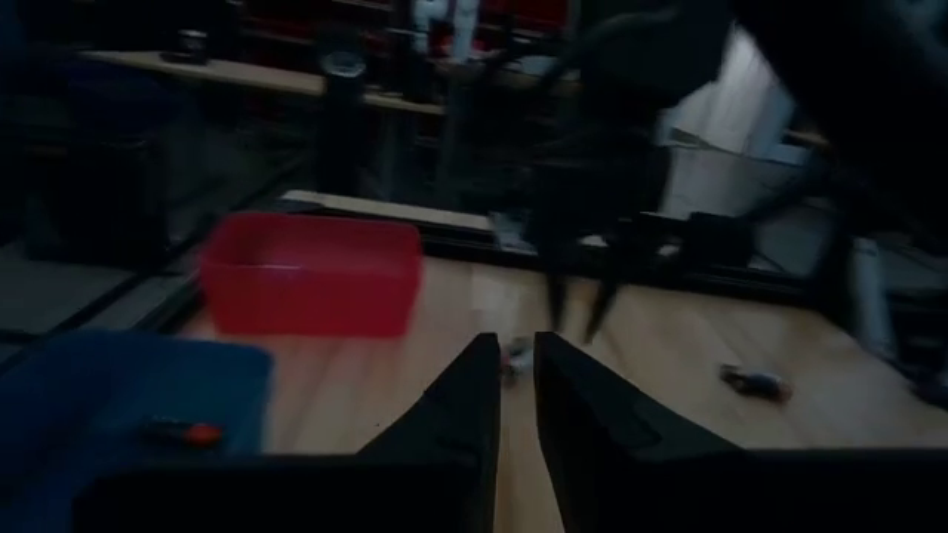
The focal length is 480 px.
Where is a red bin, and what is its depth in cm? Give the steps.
Position in the image: (304, 274)
Opposite edges: (200, 272), (419, 277)
Size in the image = sqrt((419 - 200)**2 + (277 - 272)**2) = 219 px
Real size ~ 17.3 cm
Distance = focal length * real size / size in the image = 480 * 17.3 / 219 = 37.9 cm
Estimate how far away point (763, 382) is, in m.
0.44
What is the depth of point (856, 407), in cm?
45.4
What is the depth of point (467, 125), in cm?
281.6
